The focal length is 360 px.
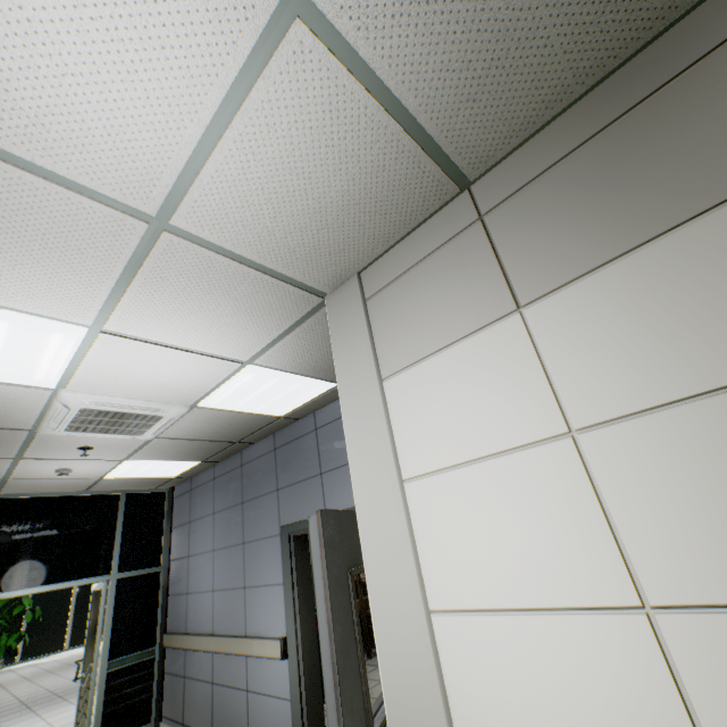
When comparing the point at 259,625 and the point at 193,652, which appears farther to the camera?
the point at 193,652

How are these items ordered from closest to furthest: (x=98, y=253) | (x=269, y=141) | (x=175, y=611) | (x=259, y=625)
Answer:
(x=269, y=141), (x=98, y=253), (x=259, y=625), (x=175, y=611)

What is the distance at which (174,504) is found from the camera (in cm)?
630

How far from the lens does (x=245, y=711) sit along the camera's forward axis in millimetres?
3924

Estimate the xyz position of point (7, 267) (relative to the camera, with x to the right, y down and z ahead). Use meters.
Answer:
(-1.64, -0.44, 1.67)

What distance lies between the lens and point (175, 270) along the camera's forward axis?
73.4 inches

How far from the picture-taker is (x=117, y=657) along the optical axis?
17.1ft

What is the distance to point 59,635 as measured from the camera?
45.6 ft

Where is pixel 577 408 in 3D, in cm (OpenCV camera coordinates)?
(72, 15, 122)

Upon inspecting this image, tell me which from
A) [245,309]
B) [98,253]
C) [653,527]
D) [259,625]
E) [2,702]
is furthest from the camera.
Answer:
[2,702]

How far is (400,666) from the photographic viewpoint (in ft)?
4.69

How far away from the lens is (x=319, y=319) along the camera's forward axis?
2.49m

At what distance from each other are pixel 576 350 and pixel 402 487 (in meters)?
0.90

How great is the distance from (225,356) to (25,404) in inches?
66.7

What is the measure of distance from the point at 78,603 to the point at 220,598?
15314mm

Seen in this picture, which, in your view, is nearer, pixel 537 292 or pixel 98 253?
pixel 537 292

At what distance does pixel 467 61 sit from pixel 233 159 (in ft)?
2.96

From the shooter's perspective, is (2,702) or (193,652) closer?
(193,652)

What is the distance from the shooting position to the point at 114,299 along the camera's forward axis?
2.00 meters

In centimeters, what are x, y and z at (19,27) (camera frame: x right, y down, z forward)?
(-93, -91, 98)

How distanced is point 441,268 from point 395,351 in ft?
1.49

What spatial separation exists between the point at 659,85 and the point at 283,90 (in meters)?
1.28

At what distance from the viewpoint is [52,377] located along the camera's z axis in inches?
102
